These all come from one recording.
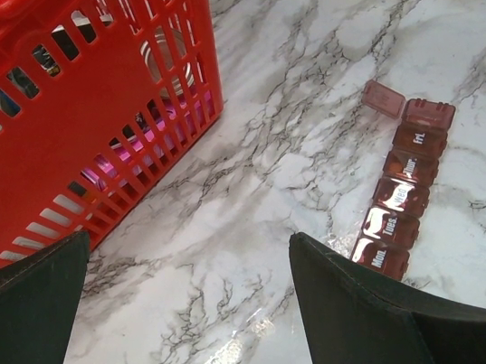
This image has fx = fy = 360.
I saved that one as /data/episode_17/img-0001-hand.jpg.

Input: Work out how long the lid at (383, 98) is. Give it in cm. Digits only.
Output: 3.9
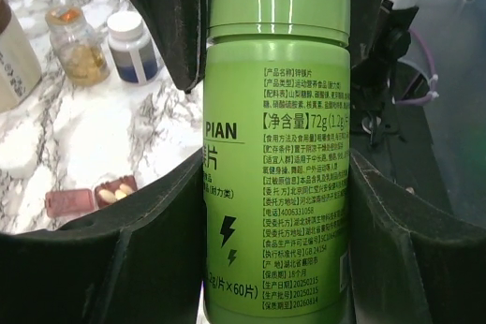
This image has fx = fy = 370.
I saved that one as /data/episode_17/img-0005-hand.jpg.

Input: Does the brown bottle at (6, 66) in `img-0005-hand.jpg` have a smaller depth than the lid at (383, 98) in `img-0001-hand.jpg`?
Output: no
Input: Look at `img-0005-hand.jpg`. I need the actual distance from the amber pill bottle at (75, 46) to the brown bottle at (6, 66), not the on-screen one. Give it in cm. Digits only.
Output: 7.3
